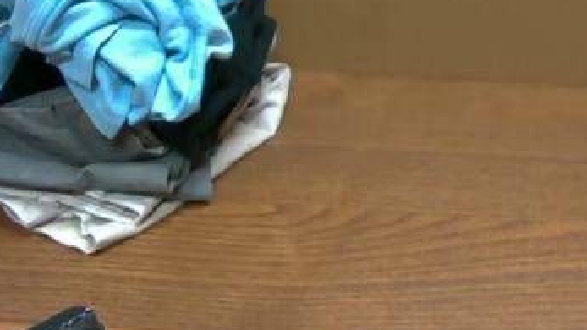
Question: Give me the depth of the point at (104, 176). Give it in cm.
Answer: Approx. 37.4 cm.

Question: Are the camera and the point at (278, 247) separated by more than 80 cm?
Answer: No.

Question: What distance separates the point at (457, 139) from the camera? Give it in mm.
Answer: Approx. 483 mm.

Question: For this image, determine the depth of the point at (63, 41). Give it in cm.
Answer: Approx. 34.0 cm.

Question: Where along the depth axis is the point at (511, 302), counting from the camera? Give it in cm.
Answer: Approx. 31.8 cm.

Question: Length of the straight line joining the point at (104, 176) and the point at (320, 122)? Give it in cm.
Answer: Approx. 21.2 cm.

